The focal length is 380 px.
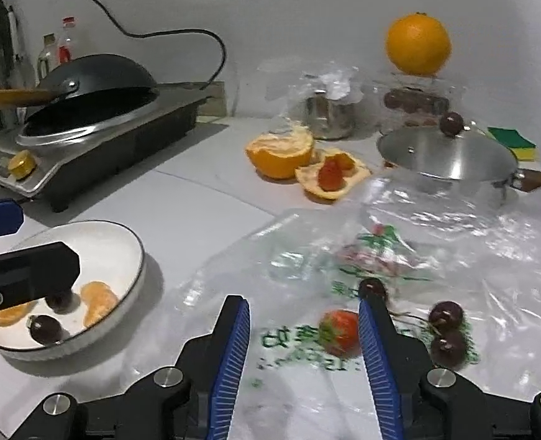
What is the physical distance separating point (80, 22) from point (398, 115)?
0.841 m

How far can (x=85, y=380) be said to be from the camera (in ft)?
0.809

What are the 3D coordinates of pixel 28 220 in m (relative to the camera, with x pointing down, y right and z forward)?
(0.004, -0.346, 0.468)

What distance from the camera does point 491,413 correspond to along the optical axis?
0.066 metres

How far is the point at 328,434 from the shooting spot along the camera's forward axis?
20.5 centimetres

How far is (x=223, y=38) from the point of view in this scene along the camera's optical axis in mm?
717

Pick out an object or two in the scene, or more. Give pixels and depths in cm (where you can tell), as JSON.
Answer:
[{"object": "black wok", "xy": [92, 109], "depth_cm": 58.0}, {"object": "strawberry", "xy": [338, 331], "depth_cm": 24.5}, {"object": "clear plastic bag", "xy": [464, 271]}, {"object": "sponge", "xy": [512, 142]}, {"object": "glass jar", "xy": [417, 102]}, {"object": "white plate", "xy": [126, 289]}]

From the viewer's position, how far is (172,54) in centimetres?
77.7

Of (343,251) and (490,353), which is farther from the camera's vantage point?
(343,251)

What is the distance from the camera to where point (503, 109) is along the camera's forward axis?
56.1cm

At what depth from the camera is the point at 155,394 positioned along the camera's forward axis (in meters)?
0.075

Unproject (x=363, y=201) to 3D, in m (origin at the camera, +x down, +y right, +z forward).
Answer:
(-0.015, 0.074, 0.300)

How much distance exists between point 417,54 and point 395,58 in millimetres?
36

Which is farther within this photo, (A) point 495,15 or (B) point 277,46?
(B) point 277,46

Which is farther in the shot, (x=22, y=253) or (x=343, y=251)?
(x=343, y=251)

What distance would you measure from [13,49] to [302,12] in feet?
3.192

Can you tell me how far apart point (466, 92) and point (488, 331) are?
488 mm

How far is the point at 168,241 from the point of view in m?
0.401
